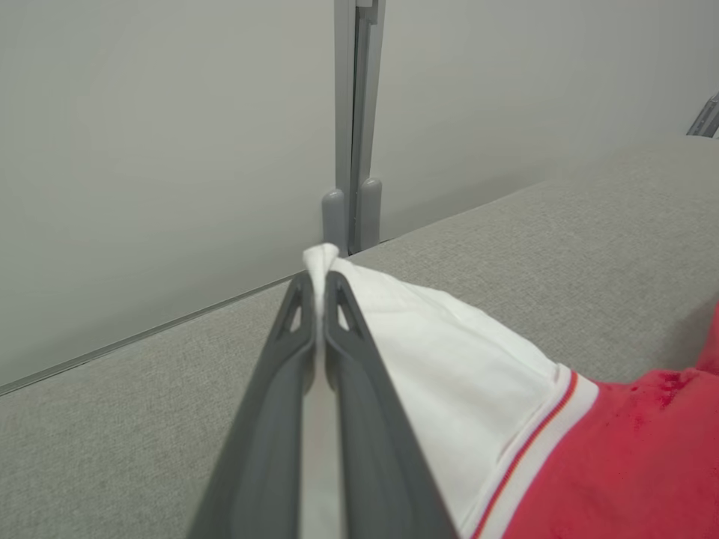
<question>Could you work out the distance between point (x=393, y=135) and the grey upright post at (x=356, y=120)? (in m) Digits only.</question>
<answer>0.074</answer>
<question>Could you work out the distance between point (x=413, y=28) and point (x=668, y=47)? (in m) Digits only.</question>
<answer>0.602</answer>
<question>Could you work out the distance between point (x=681, y=299) and point (x=110, y=430)? (in m) Digits only.</question>
<answer>0.423</answer>
